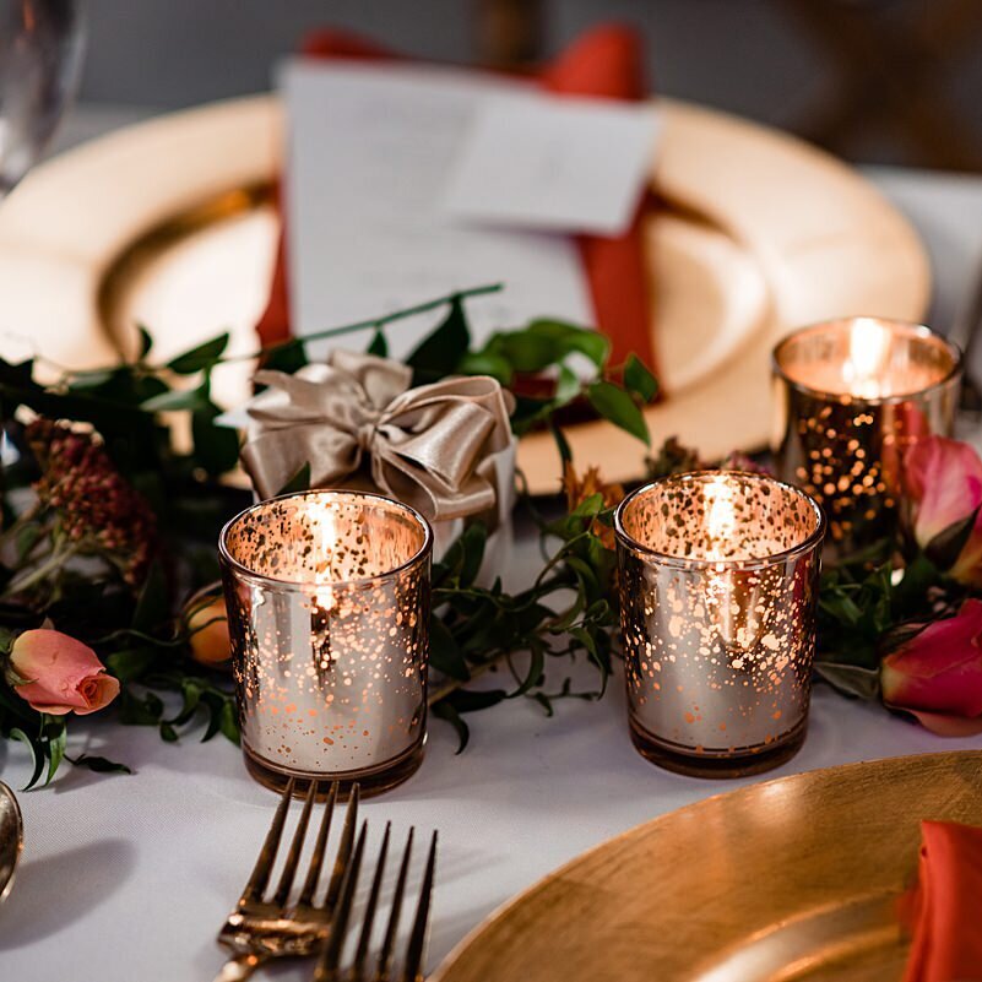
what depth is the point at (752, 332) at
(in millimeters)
Roughly 846 millimeters.
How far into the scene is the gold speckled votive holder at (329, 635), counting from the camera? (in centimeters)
Roughly 59.6 centimeters.
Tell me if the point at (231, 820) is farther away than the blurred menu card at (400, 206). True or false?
False.
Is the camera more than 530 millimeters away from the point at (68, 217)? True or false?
True.
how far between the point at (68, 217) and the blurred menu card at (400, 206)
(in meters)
Roughly 0.117 meters.
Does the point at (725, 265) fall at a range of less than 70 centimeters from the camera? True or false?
False.
